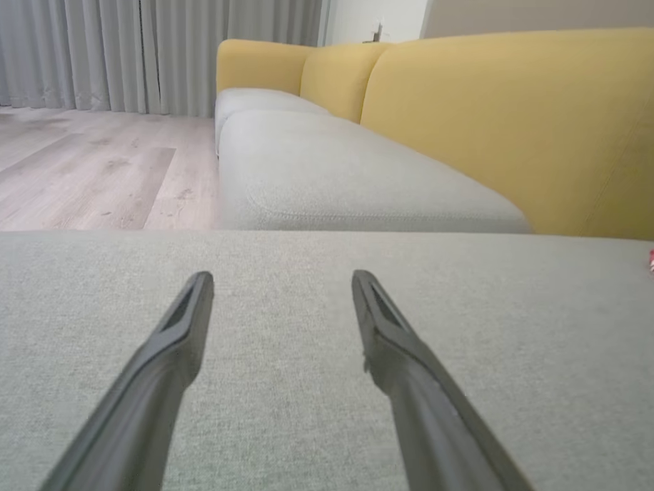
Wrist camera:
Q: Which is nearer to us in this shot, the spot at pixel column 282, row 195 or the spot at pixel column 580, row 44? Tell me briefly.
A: It looks like the spot at pixel column 282, row 195 is nearer.
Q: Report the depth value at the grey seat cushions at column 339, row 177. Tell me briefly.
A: I'd estimate 64.1 cm.
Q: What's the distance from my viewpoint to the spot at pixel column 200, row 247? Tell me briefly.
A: 31.8 cm, roughly.
